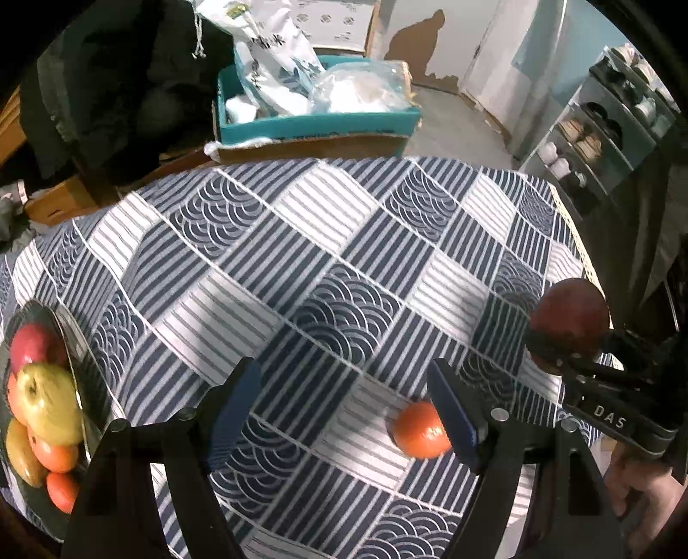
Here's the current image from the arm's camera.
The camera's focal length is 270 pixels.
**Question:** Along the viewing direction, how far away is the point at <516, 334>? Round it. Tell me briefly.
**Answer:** Estimated at 0.24 meters.

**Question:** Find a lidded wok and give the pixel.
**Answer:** I can't find the lidded wok in this picture.

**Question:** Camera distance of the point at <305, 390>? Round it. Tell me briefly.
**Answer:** Around 0.19 meters.

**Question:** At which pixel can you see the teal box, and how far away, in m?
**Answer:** <317, 123>, 0.35 meters

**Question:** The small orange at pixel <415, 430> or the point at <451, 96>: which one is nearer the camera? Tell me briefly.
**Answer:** It looks like the small orange at pixel <415, 430> is nearer.

